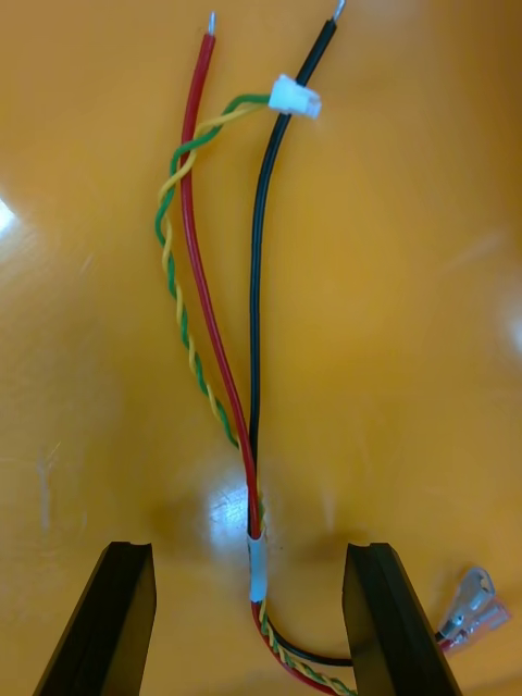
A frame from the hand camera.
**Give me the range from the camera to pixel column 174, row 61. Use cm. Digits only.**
6.8

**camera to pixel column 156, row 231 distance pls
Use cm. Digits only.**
7.8

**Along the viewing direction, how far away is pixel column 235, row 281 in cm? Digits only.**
8.2

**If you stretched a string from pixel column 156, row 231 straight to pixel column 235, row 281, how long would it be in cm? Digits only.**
1.7

